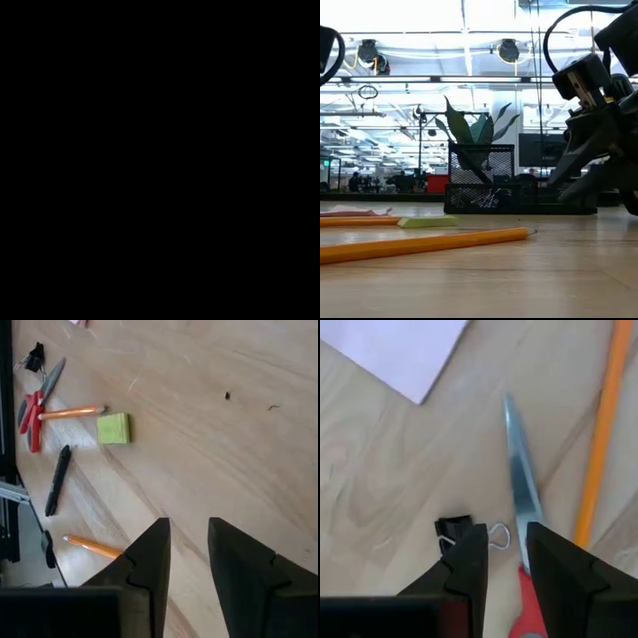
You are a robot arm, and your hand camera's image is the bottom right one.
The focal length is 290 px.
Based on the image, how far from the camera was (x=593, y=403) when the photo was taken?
0.150 meters

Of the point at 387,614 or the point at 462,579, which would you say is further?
the point at 462,579

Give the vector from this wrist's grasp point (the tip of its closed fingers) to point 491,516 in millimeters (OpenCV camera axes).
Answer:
(-2, 1, 56)

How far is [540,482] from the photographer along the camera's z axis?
0.160 metres

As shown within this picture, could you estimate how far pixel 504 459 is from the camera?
0.524 feet

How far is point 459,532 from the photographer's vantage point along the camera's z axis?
0.168 m

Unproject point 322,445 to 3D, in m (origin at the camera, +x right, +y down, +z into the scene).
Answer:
(-0.093, -0.020, 0.168)

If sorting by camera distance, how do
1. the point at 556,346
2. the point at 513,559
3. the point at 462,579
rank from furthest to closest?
the point at 513,559 > the point at 556,346 > the point at 462,579

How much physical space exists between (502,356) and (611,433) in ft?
0.230

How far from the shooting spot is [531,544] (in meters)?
0.096

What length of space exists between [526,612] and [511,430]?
4.17 inches

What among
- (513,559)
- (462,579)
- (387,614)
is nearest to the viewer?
(387,614)

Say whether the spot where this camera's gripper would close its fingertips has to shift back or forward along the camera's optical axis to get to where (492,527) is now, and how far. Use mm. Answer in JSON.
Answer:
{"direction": "forward", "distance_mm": 57}

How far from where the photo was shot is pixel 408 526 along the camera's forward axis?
17.2 centimetres

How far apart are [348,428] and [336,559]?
0.084 metres

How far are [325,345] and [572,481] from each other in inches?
6.14

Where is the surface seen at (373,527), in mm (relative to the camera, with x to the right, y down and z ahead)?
(-65, 29, 174)

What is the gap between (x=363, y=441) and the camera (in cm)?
16.6

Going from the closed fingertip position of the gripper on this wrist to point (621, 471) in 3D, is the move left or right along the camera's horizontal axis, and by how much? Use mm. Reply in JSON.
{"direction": "right", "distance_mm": 67}

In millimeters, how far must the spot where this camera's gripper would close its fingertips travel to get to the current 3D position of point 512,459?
58

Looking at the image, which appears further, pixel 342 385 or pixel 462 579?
pixel 342 385

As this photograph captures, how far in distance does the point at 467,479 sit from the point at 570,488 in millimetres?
57

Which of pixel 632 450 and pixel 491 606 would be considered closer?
pixel 632 450

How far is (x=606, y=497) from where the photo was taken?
15.7 cm

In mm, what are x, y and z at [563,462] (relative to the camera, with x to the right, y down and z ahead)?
(46, -9, 157)

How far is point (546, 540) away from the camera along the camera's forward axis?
0.087 meters

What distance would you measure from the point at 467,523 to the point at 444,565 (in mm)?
96
